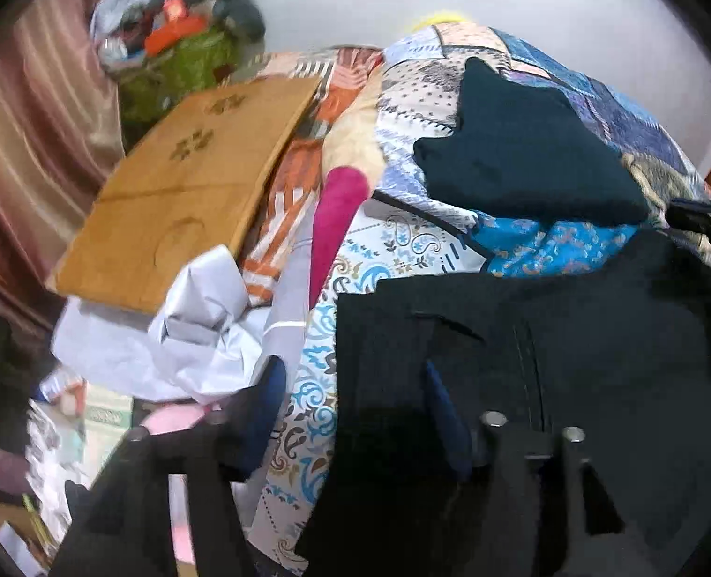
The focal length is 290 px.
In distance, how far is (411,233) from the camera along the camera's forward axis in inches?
8.30

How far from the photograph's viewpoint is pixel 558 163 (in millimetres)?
226

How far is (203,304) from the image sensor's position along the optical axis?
218 mm

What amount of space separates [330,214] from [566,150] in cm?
27.8

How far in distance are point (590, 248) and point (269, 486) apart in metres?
0.32

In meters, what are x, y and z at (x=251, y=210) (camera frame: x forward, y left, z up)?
(0.283, 0.109, 0.083)

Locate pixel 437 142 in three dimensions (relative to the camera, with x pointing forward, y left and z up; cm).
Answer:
(26.1, -8.4, 15.0)

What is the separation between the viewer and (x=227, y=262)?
23.4cm

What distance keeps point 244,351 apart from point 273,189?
20.8 centimetres

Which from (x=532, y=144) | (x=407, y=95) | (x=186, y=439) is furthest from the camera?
(x=407, y=95)

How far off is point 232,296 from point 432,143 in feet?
0.80

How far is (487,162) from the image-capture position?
241mm

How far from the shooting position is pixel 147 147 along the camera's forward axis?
373mm

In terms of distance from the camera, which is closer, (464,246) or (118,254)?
(464,246)

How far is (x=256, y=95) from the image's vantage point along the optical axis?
16.77 inches

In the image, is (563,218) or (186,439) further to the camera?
(563,218)

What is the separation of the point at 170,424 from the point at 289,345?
0.19m

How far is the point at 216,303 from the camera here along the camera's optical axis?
229 millimetres

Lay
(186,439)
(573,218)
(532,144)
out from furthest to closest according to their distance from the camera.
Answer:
(532,144) > (573,218) > (186,439)

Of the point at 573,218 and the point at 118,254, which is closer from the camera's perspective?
the point at 573,218

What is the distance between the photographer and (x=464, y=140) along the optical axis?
25.9cm

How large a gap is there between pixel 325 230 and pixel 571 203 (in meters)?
0.23

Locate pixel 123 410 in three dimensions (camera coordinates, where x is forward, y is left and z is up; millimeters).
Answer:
(254, 295, -155)
